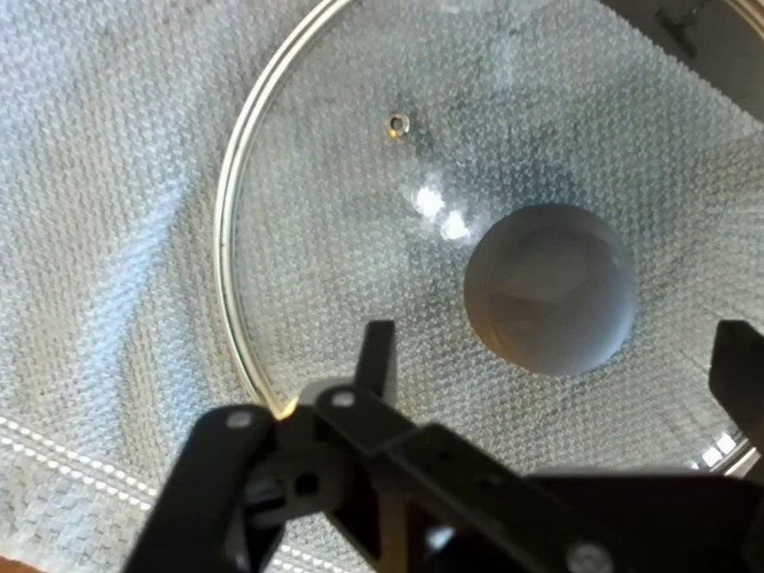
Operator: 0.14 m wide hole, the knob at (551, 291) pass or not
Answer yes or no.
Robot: Yes.
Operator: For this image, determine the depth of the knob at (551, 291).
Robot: 7.7 in.
